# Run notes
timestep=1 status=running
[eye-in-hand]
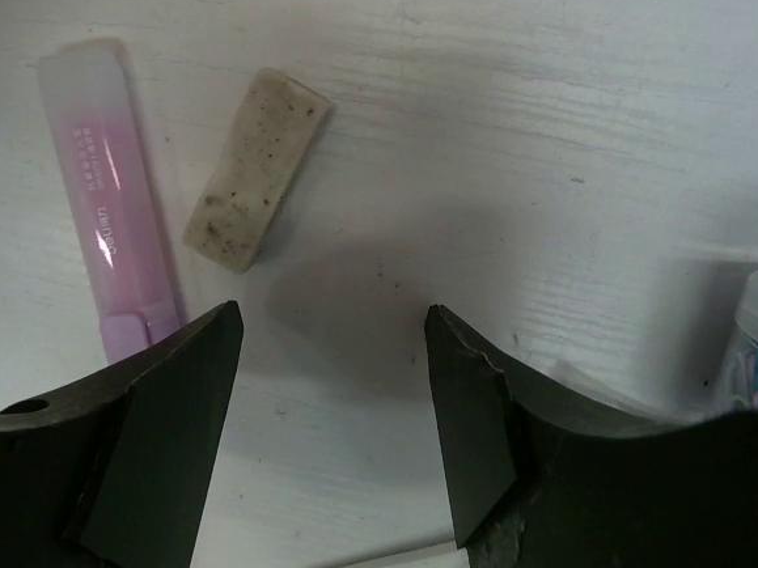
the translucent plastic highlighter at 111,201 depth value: 14 cm.
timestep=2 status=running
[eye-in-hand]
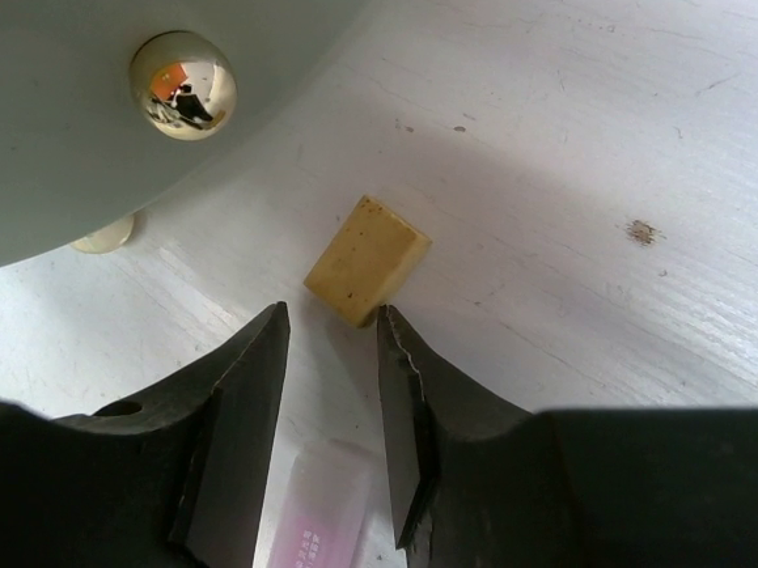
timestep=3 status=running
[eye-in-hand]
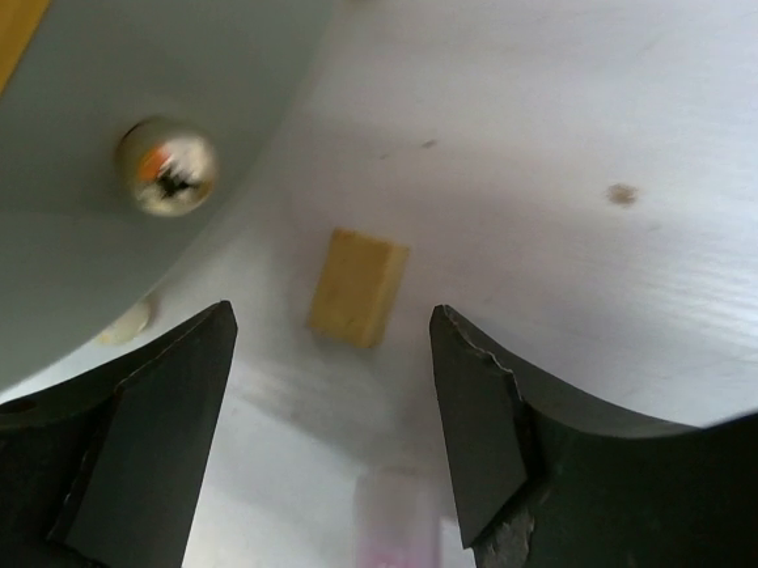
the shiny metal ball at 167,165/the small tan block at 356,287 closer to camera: The shiny metal ball.
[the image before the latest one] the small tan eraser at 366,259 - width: 3 cm.
